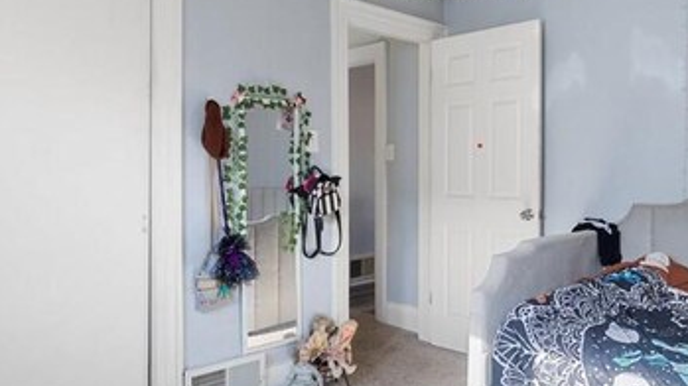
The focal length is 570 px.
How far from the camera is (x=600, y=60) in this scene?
2.91 m

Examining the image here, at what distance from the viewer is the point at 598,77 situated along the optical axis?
9.60 ft

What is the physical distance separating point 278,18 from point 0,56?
124cm

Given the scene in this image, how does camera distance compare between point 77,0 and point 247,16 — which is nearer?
point 77,0

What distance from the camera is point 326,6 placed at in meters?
3.11

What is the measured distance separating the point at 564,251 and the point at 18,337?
221cm

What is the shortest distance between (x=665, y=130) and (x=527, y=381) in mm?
1541

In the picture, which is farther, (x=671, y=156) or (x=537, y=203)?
(x=537, y=203)

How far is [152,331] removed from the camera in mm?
2609

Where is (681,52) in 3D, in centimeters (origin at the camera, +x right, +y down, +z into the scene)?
(162, -68, 259)

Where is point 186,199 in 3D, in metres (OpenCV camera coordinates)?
(-0.70, 0.03, 2.64)

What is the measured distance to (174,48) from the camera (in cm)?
256

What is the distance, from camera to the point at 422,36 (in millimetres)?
3613

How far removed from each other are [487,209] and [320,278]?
1076 mm

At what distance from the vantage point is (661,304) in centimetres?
213

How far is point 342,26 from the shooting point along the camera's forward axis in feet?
10.4

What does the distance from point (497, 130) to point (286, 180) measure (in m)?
1.27

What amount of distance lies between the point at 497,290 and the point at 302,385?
1.22 metres

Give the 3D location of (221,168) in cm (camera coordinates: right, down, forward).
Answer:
(-56, -12, 271)

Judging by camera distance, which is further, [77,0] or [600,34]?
[600,34]

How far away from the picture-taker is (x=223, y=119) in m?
2.71
